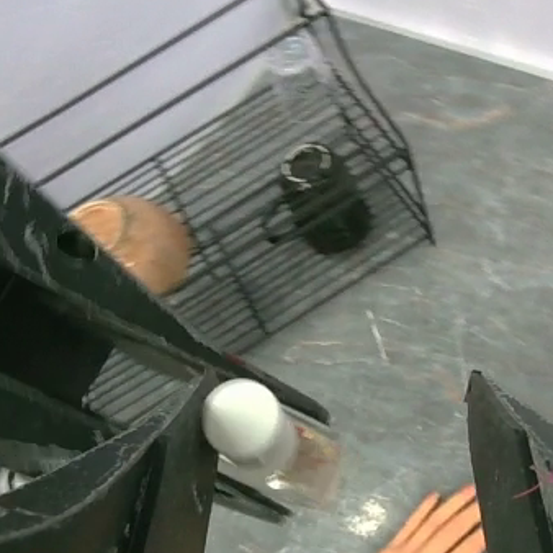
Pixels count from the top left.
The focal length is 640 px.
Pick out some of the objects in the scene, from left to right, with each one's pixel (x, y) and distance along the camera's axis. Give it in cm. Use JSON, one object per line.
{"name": "clear plastic bottle", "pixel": [301, 76], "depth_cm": 61.9}
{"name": "black mug", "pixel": [324, 202], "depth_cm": 65.8}

